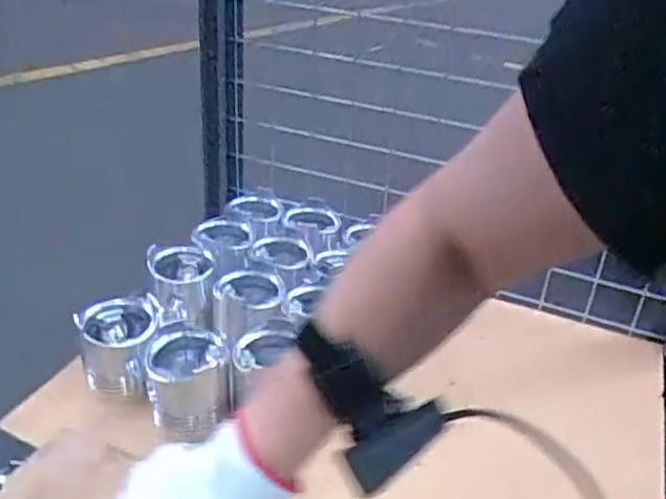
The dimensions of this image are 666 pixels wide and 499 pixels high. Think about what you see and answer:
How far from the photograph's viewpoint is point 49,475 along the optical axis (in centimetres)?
63.9

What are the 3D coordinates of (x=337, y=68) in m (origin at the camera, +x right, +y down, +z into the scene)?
(0.006, -0.246, 0.915)

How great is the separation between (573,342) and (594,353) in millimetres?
29

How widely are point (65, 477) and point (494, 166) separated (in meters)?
0.505

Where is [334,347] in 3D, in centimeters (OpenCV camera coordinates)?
(0.1, 5.7, 39.2)

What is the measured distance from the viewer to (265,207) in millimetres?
1003

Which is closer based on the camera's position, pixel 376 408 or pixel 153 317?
pixel 376 408

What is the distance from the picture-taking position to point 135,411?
2.379 feet

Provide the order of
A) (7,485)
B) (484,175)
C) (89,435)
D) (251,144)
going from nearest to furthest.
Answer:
(484,175), (7,485), (89,435), (251,144)

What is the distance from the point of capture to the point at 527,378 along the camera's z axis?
84.7 centimetres

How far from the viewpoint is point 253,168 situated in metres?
1.043

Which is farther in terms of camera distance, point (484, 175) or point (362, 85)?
point (362, 85)

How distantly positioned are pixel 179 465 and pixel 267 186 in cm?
66.9

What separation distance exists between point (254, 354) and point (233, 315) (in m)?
0.077

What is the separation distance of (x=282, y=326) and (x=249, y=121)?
0.380 metres

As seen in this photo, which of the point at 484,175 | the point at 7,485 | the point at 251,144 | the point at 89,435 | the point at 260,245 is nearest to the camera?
the point at 484,175

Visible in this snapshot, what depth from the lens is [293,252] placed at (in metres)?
0.909

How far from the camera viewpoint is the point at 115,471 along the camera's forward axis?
2.123 feet

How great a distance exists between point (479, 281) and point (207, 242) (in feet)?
1.822

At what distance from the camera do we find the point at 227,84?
1.022 m

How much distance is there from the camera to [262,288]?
83.2 centimetres

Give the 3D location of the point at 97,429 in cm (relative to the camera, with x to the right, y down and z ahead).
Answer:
(-24.8, 18.9, 70.6)
